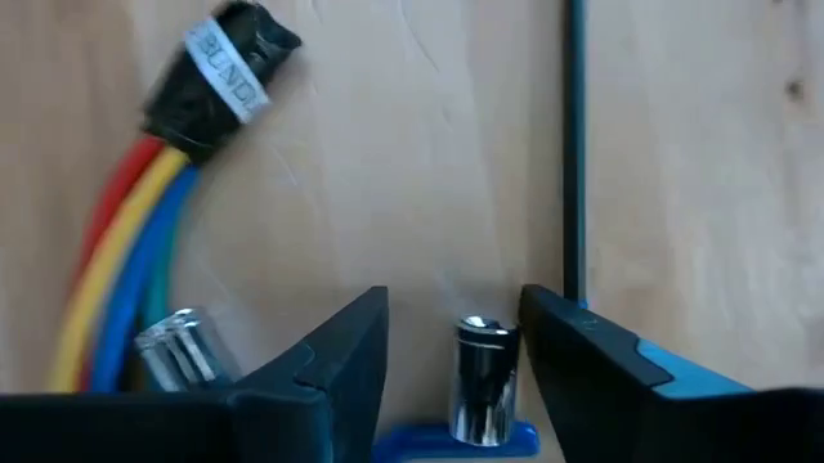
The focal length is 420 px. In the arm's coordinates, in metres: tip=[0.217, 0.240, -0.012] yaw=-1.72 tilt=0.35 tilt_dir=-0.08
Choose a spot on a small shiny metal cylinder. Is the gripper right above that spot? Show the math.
Small shiny metal cylinder: at (482, 416)
Going straight down, the gripper lands at: (461, 305)
Offset right in the picture ≈ 0.004 m
Offset up in the picture ≈ -0.026 m
Picture right, in the arm's axes = (cos(yaw), sin(yaw)) = (cos(-1.72), sin(-1.72)) = (-0.149, -0.989)
Picture up, in the arm's axes = (-sin(yaw), cos(yaw)) = (0.989, -0.149)
Move = offset right * picture right + offset up * picture up = 0.004 * (-0.149, -0.989) + (-0.026) * (0.989, -0.149) = (-0.026, 0.000) m
Target = tip + move = (0.217, 0.240) + (-0.026, 0.000) = (0.191, 0.240) m
Length of the move = sqrt((-0.026)^2 + 0.000^2) = 0.026 m
Lined up (within 0.02 m)? 0.026 >= 0.02, so no
